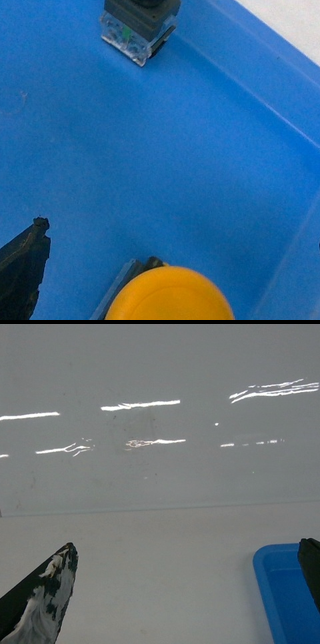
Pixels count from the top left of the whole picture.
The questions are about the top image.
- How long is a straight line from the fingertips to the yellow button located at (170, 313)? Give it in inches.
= 0.9
